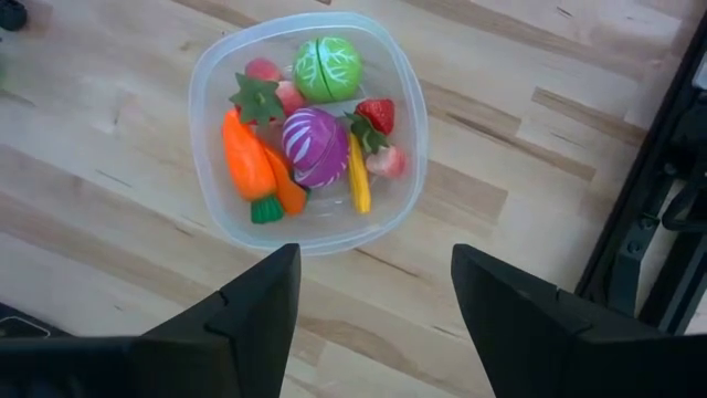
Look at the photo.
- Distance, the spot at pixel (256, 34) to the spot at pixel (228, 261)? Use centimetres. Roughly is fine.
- 20cm
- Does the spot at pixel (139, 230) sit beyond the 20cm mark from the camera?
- yes
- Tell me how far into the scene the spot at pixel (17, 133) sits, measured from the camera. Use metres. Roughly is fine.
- 0.33m
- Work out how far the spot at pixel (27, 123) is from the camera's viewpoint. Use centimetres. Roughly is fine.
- 33cm
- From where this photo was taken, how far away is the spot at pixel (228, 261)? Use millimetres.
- 321mm
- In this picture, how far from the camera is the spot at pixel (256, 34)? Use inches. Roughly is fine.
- 12in
